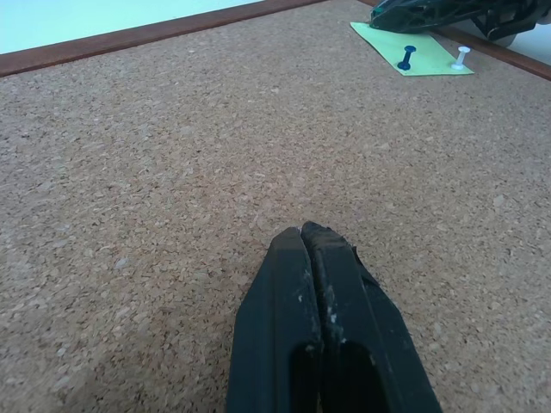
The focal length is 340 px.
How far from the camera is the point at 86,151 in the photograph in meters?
0.13

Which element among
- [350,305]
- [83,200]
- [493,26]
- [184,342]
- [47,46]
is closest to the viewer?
[350,305]

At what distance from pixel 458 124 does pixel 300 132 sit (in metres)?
0.09

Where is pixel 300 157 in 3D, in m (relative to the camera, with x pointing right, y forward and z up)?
(0.010, 0.141, 0.021)

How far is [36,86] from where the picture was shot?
0.15 m

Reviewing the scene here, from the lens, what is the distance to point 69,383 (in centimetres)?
7.9

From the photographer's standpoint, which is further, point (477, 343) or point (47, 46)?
point (47, 46)

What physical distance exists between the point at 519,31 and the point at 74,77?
288mm

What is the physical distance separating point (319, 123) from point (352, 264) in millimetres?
103

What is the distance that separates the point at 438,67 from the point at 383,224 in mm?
153

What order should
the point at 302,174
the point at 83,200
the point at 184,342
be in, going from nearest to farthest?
the point at 184,342 < the point at 83,200 < the point at 302,174

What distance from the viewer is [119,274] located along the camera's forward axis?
97mm

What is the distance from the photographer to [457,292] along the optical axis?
0.356ft

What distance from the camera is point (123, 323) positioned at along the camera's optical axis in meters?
0.09

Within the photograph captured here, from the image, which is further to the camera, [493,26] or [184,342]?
[493,26]

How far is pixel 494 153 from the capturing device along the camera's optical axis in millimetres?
162

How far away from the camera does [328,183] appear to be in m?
0.13

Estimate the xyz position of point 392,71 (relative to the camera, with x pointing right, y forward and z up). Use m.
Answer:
(0.072, 0.207, 0.084)

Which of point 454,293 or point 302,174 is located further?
point 302,174

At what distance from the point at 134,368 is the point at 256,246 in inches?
1.88

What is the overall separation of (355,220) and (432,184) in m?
0.04

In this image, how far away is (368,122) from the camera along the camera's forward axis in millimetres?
166

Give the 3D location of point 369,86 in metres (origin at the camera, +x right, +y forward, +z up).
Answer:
(0.053, 0.191, 0.069)
